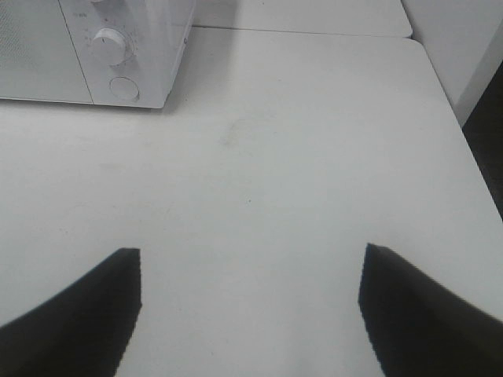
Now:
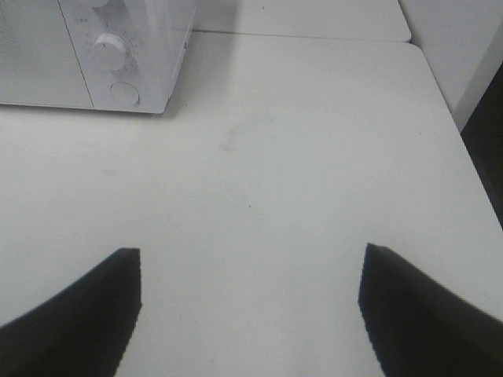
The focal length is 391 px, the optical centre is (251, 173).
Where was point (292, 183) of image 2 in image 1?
[292, 178]
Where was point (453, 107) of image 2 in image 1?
[455, 103]
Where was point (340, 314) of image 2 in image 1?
[340, 309]
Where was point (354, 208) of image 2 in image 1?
[354, 204]
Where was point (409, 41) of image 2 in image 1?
[410, 36]
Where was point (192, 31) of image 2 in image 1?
[192, 26]
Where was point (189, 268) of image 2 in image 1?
[188, 263]
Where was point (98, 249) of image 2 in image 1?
[98, 244]
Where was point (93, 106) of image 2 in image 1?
[92, 101]
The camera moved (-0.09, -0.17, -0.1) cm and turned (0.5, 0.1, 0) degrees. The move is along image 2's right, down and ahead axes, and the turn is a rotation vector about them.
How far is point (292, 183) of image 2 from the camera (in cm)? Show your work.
In image 1: (292, 178)
Lens distortion: small
With the camera's turn undone = (292, 178) rotated by (-0.5, -0.1, 0) degrees = (291, 181)
Shift in y = 181 - 183 = -2 px, too small to triangulate
Depth by eye ≈ 47.6 cm
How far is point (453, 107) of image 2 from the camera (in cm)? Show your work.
In image 1: (455, 103)
Lens distortion: small
With the camera's turn undone = (455, 103) rotated by (-0.5, -0.1, 0) degrees = (454, 107)
Shift in x = 454 - 453 = 1 px, too small to triangulate
Depth by eye ≈ 59.3 cm
